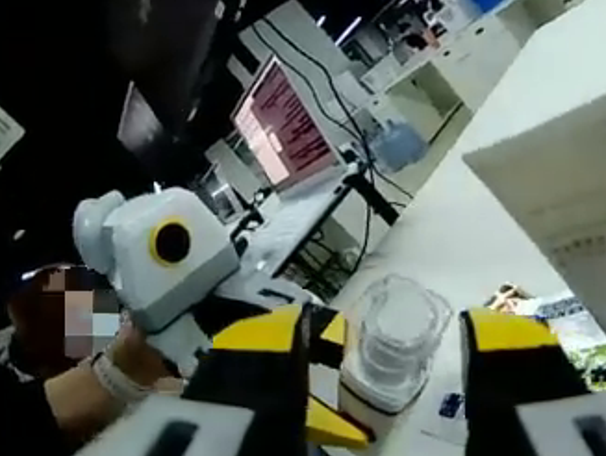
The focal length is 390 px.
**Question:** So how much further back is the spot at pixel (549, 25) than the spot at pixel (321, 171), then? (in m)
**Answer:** Approximately 0.13 metres.

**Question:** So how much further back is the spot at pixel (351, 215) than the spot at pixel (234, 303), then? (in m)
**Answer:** Approximately 1.93 metres.

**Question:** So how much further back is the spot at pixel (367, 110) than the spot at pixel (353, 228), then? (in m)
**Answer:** Approximately 1.75 metres.

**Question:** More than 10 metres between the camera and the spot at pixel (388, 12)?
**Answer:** No

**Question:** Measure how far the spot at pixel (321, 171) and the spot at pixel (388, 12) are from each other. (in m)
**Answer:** ~5.25 metres

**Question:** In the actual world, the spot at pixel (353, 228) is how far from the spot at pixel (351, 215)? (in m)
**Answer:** 0.07 metres or so.

